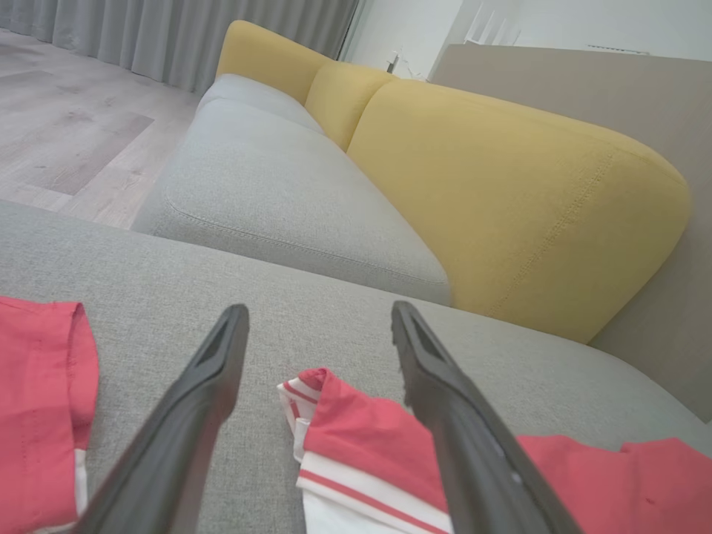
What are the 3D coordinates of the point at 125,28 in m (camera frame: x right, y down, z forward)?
(-1.860, -1.947, 2.764)

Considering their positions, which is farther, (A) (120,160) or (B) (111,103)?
(B) (111,103)

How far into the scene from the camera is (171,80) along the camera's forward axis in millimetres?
3066

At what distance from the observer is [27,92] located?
5.072 ft

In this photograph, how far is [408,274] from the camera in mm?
643

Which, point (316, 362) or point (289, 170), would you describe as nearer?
point (316, 362)

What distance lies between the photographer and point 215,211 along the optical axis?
512 millimetres

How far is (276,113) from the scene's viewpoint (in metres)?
1.460

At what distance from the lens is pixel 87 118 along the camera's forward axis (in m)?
1.564

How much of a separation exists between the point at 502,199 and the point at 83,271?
0.683m

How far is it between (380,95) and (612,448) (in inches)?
52.66

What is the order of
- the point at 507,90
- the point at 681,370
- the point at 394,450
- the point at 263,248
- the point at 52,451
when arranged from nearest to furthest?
the point at 52,451, the point at 394,450, the point at 263,248, the point at 681,370, the point at 507,90

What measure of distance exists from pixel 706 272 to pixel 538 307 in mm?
304

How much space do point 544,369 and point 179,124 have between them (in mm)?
2334

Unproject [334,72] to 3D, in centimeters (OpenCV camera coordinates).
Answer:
(-12.0, -108.6, 205.1)

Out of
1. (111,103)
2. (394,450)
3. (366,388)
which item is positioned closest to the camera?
(394,450)

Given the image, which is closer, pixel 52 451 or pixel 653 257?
pixel 52 451

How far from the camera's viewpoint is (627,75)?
91.3 cm

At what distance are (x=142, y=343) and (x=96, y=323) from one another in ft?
0.106

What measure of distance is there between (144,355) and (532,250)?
2.038 ft

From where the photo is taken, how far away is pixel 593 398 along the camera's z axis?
0.418m

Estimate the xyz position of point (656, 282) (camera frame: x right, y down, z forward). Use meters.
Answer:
(0.583, 0.030, 0.746)

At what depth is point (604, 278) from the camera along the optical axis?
0.680 meters
